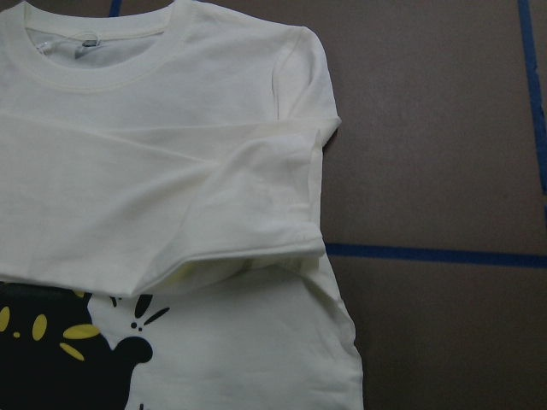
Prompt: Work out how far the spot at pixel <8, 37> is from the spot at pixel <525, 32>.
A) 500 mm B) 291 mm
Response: A

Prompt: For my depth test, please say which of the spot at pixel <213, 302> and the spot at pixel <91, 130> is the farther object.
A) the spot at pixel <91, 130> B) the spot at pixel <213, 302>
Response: A

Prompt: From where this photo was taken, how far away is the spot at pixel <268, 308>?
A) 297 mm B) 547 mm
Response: A

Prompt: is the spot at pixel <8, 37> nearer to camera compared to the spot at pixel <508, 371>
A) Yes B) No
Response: B

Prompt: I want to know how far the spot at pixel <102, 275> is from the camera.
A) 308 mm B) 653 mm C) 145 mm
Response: A

